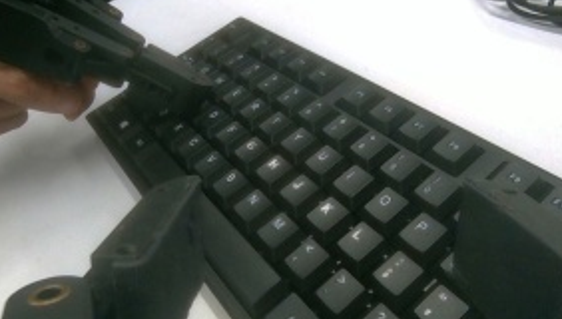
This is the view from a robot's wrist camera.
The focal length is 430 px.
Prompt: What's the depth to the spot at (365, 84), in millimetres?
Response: 224 millimetres.

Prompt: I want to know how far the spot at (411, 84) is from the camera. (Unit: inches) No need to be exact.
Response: 10 inches.

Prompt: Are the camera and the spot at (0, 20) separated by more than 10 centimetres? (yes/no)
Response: Yes.

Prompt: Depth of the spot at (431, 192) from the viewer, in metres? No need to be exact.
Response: 0.17 metres.

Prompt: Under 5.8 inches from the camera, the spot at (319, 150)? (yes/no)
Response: No.

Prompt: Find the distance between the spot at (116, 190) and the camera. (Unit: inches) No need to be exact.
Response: 10 inches.

